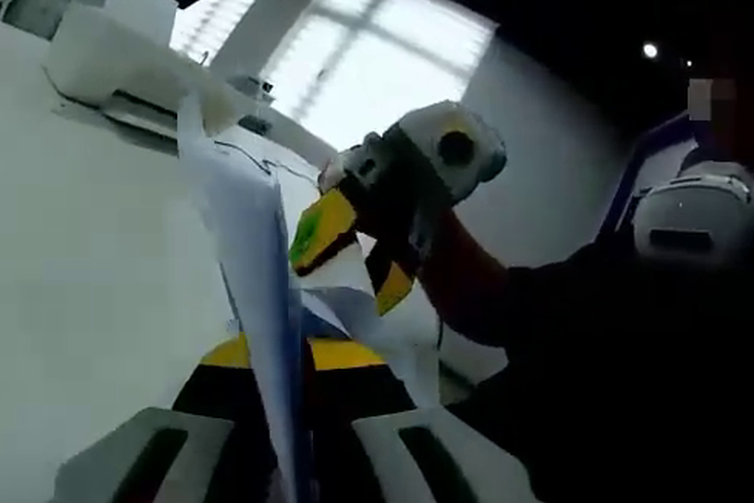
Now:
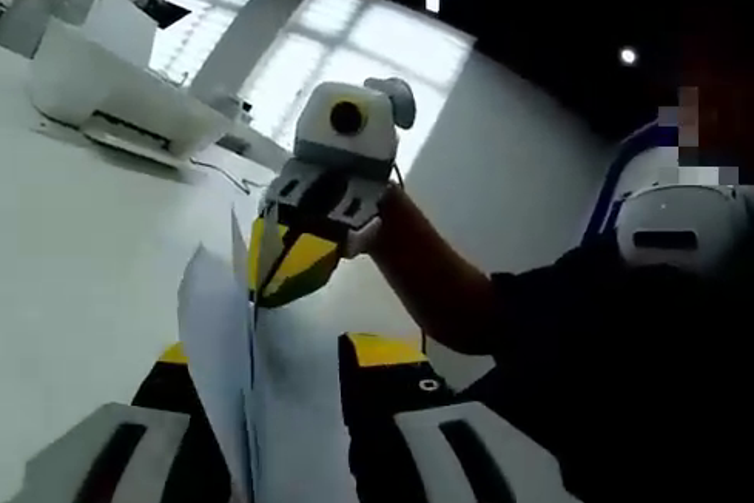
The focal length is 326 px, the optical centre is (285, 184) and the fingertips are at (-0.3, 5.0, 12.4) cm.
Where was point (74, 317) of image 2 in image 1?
[96, 300]
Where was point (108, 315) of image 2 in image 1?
[131, 297]
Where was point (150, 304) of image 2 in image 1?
[172, 285]
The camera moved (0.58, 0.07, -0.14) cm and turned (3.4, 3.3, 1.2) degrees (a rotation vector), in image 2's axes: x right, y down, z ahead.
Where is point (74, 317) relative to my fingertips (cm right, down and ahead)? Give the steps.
In image 1: (96, 300)
Lens distortion: too large to triangulate
Depth ≈ 15.4 cm
Right of the camera ≈ -12.8 cm
Down from the camera ≈ 8.0 cm
Offset = (right, down, depth) − fingertips = (-12.8, 8.0, 15.4) − (-0.3, 5.0, 12.4) = (-12.5, 3.0, 3.0) cm
Would the fingertips close on that exact spot? no
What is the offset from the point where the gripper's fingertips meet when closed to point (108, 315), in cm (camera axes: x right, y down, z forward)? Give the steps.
In image 1: (131, 297)
Lens distortion: too large to triangulate
Depth ≈ 17.8 cm
Right of the camera ≈ -11.6 cm
Down from the camera ≈ 8.6 cm
Offset = (right, down, depth) − fingertips = (-11.6, 8.6, 17.8) − (-0.3, 5.0, 12.4) = (-11.3, 3.6, 5.4) cm
Would the fingertips close on that exact spot? no
